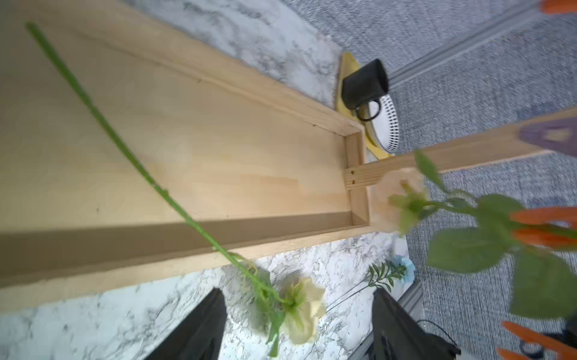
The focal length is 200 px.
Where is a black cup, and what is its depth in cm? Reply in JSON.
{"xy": [365, 85], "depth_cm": 46.8}
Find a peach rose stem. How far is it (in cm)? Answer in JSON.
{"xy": [117, 138], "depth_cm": 20.1}
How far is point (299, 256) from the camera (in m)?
0.356
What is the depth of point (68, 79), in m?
0.181
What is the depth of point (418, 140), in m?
0.735
